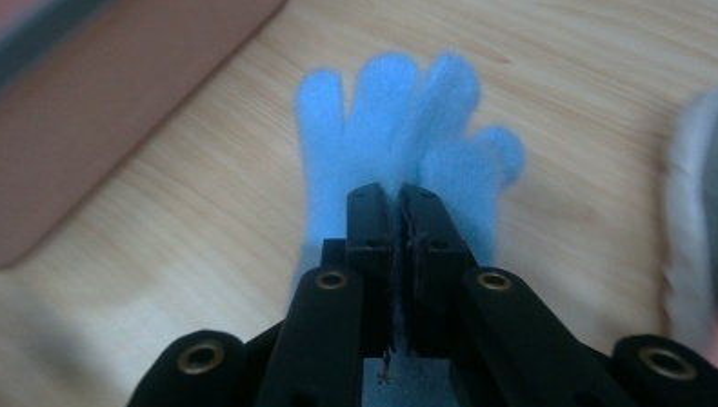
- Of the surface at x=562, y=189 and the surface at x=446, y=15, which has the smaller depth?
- the surface at x=562, y=189
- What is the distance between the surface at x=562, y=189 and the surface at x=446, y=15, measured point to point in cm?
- 12.5 cm
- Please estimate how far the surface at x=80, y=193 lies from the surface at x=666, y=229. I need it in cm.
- 27.9 cm
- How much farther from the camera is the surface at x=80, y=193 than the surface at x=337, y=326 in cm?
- 14.1 cm
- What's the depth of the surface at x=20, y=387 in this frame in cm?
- 17.4 cm
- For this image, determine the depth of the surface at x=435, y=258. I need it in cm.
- 7.7 cm
